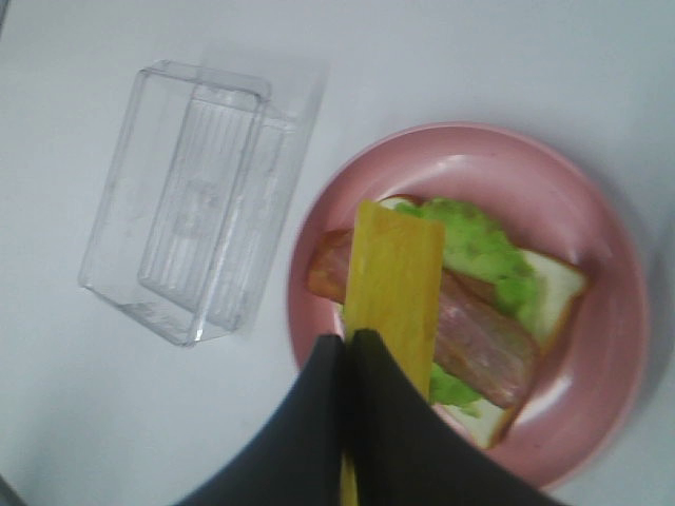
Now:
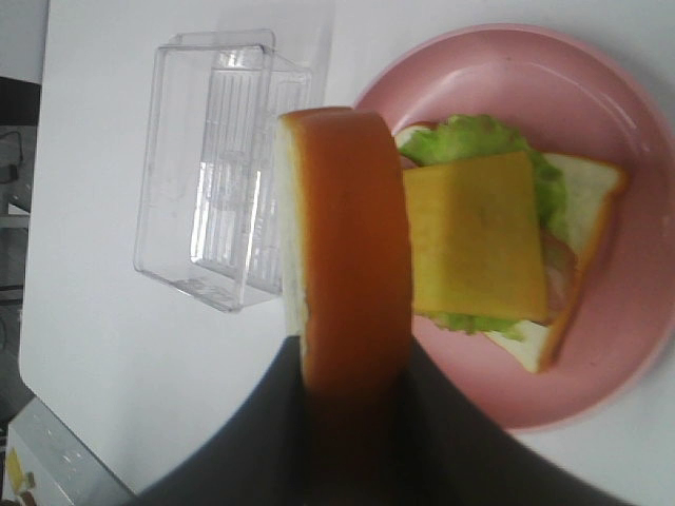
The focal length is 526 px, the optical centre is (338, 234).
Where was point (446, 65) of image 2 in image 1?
[436, 148]
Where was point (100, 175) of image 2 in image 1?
[45, 177]
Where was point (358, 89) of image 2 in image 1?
[343, 148]
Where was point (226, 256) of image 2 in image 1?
[178, 284]
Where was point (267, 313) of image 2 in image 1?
[218, 351]
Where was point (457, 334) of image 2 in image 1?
hidden
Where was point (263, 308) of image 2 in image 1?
[214, 345]
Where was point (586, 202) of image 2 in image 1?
[552, 300]
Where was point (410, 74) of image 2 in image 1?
[401, 149]
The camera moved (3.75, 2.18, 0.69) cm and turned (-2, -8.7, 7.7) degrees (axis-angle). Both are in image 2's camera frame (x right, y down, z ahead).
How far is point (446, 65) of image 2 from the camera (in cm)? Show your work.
Same point in image 1: (436, 148)
Lens distortion: small
Corrected for the turn = (436, 148) rotated by (2, 8.7, -7.7) degrees = (508, 107)
Shift in x = 508 − 446 = 62 px
Pixels from centre = 508 − 338 = 170 px
Depth = (focal length × move right − pixels from centre × move ahead) ÷ shift = (526 × 3.75 − 170 × 0.69) ÷ 62 = (1972.5 − 117.3) ÷ 62 = 1855.2 ÷ 62 = 29.9 cm
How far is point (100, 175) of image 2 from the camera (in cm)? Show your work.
Same point in image 1: (45, 177)
Lens distortion: small
Corrected for the turn = (45, 177) rotated by (2, 8.7, -7.7) degrees = (136, 195)
Shift in x = 136 − 100 = 36 px
Pixels from centre = 136 − 338 = -202 px
Depth = (focal length × move right − pixels from centre × move ahead) ÷ shift = (526 × 3.75 − (-202) × 0.69) ÷ 36 = (1972.5 − (-139.38)) ÷ 36 = 2111.88 ÷ 36 = 58.7 cm
